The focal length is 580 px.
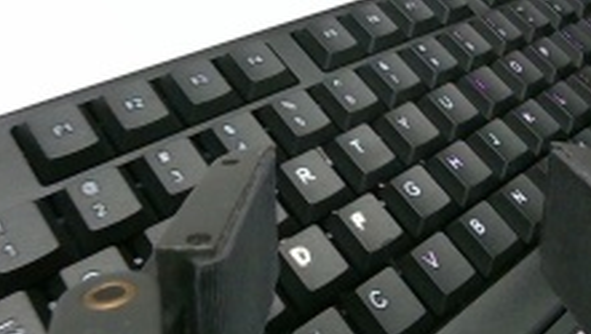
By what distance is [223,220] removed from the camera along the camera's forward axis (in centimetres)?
7.6

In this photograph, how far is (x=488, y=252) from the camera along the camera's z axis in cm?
14.9

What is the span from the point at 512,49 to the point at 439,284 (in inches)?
4.19

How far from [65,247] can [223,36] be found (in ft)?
0.33

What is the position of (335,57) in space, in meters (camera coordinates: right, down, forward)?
(0.013, -0.034, 0.179)

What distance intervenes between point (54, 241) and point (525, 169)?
0.13 metres

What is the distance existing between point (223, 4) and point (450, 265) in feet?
0.43

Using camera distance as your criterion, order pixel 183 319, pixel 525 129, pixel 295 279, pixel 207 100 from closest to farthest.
pixel 183 319 < pixel 295 279 < pixel 207 100 < pixel 525 129

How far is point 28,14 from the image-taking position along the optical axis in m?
0.20

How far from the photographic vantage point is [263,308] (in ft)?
0.30

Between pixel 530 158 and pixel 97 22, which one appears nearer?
pixel 530 158

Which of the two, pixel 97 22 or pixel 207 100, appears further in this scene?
pixel 97 22

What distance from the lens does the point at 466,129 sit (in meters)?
0.18

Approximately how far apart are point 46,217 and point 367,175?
0.251 feet

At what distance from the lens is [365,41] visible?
0.615 ft

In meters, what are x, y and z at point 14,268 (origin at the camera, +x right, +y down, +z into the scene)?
(-0.056, 0.020, 0.126)

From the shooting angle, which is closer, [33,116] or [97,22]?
[33,116]

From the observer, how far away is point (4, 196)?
13.8cm

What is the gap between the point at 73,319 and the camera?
0.210 feet

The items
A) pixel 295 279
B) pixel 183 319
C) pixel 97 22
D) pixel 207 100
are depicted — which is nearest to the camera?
pixel 183 319

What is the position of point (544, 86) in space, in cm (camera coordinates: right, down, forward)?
(8.9, -2.9, 19.8)

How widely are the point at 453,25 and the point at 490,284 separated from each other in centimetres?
9.9

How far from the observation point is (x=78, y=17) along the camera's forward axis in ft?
0.66
